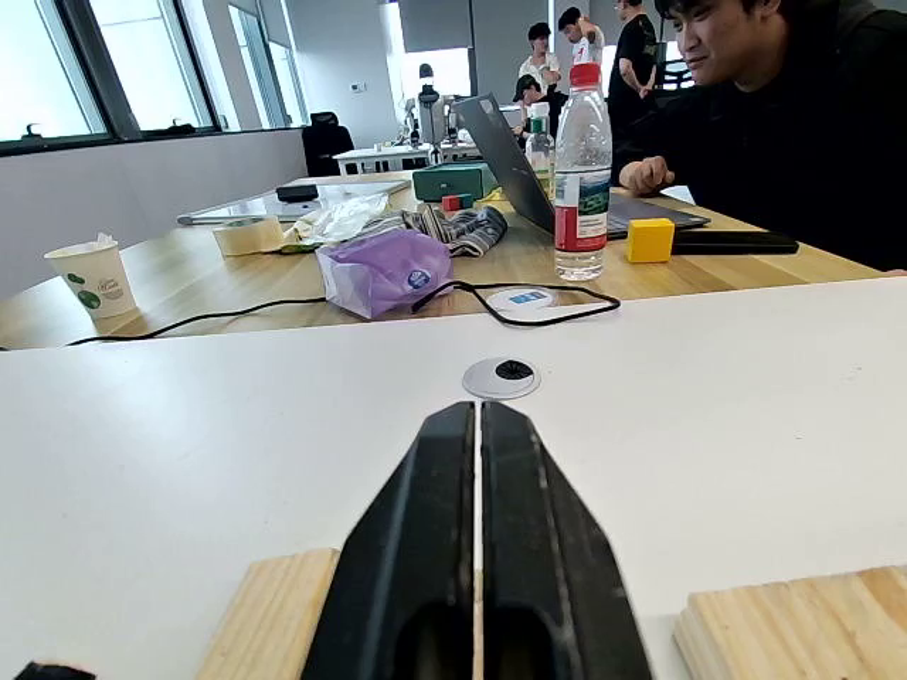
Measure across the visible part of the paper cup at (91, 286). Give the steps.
True size ≈ 9.2 cm
Opposite edges: (79, 244), (101, 318)
Size in the image = sqrt((101 - 79)^2 + (318 - 244)^2) = 77 px
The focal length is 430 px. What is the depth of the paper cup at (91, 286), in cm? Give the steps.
Distance = focal length * true size / size in the image = 430 * 9.2 / 77 = 51.4 cm
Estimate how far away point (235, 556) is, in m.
0.207
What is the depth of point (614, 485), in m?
0.228
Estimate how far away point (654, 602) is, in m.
0.173
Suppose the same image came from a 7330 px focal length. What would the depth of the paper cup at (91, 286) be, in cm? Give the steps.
Distance = focal length * true size / size in the image = 7330 * 9.2 / 77 = 875.8 cm
